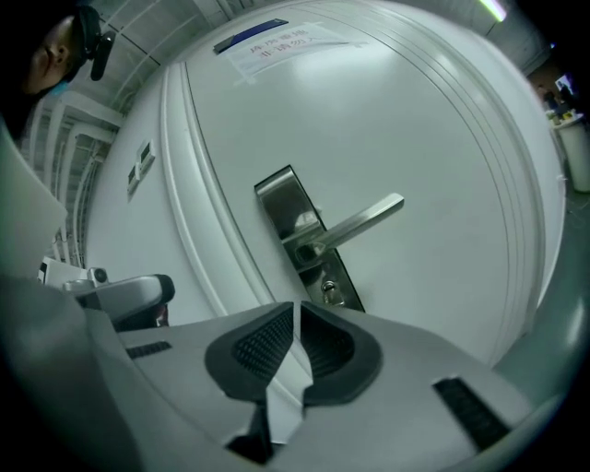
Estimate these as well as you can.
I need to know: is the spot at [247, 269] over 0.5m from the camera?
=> no
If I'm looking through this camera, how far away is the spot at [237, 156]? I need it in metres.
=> Depth: 0.225m.
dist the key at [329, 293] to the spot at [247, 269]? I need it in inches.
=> Looks like 5.6in.
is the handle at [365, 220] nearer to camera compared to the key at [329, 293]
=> yes
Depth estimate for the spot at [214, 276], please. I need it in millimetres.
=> About 227mm from the camera.
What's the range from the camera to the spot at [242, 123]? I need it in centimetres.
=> I'd say 22.0cm.
